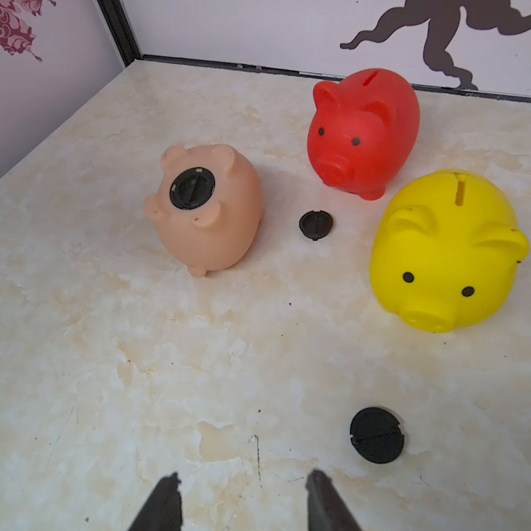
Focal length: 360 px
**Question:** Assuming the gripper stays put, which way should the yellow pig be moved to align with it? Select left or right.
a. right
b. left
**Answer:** b

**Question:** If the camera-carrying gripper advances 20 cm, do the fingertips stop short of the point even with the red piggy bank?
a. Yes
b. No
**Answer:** a

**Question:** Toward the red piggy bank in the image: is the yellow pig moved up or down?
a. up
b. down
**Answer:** a

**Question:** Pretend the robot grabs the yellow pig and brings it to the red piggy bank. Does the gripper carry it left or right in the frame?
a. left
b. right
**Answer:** a

